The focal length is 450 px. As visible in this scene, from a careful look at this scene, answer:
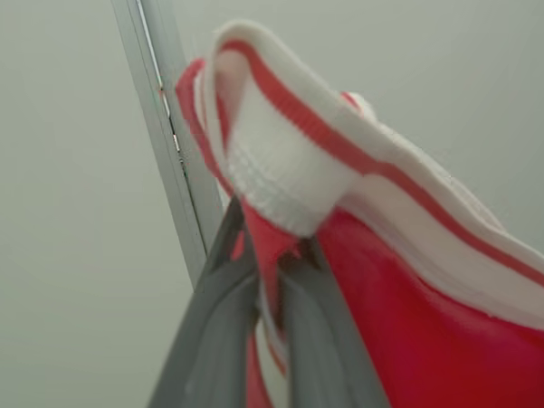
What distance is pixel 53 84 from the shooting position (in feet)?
1.624

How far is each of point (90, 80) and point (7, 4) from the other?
0.375ft

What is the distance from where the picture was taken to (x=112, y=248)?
1.813 feet

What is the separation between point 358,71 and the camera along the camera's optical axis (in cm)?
64.7

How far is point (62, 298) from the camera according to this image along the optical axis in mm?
537

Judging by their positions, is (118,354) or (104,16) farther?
(118,354)

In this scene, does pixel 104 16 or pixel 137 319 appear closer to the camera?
pixel 104 16

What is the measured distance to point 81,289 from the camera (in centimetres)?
54.4

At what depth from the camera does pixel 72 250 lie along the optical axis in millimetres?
534

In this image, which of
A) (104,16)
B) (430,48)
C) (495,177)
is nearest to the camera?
(104,16)

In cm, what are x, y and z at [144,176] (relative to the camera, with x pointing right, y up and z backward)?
(-15.9, 3.5, -55.5)

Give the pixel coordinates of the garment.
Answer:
[448, 348]

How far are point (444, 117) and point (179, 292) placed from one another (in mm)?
504

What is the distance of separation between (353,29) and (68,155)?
0.425 meters

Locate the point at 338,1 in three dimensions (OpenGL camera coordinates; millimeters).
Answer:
(95, 291, -613)

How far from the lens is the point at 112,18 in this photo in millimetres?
509

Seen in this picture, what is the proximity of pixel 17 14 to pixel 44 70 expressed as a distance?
0.065 metres

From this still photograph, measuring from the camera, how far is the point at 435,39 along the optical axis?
0.696 m
